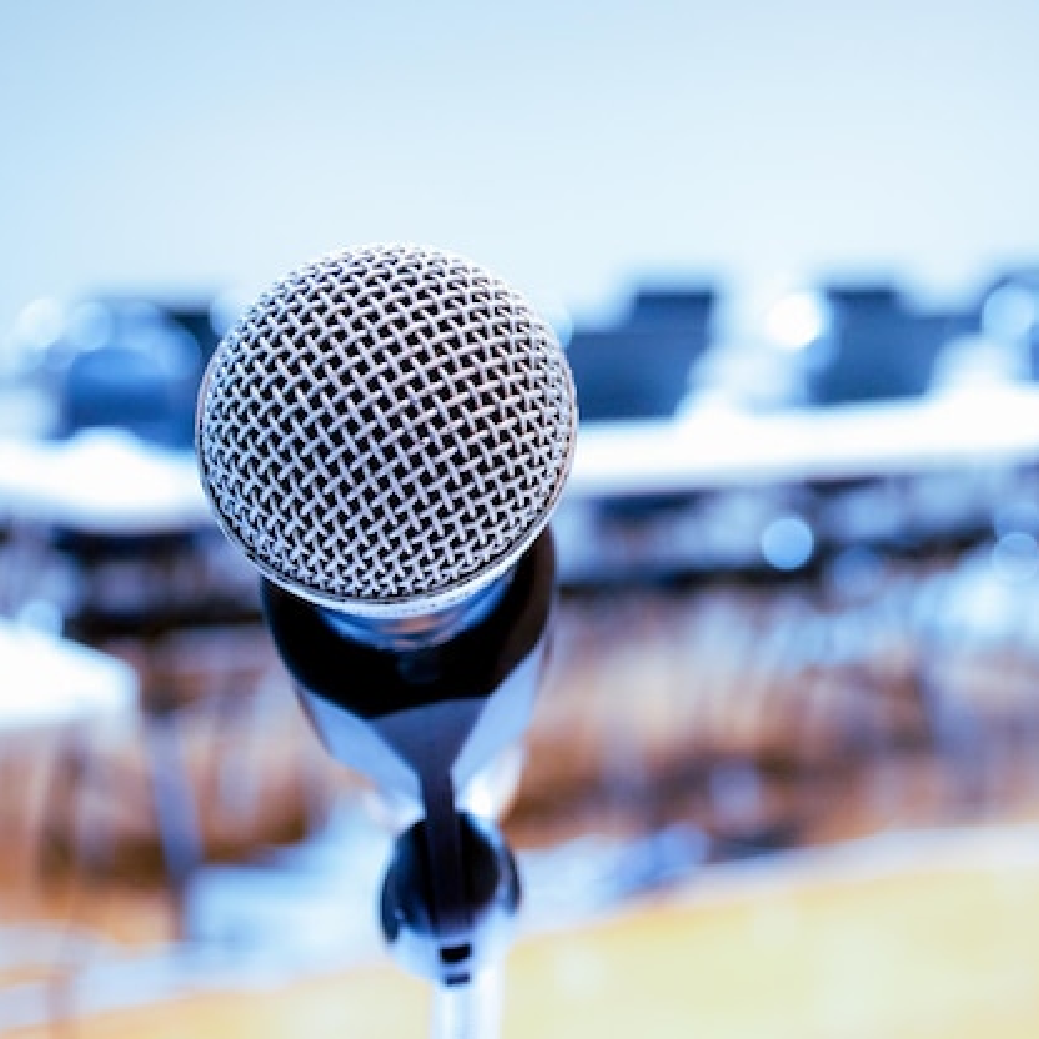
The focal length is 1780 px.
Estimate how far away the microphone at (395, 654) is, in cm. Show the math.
Edge pixels: (488, 271), (404, 962)
True span parallel to the image plane ≈ 16.4 cm
Apparent span = √((488 - 404)² + (962 - 271)²) = 696 px
Depth = focal length · true span / apparent span = 1780 · 16.4 / 696 = 41.9 cm
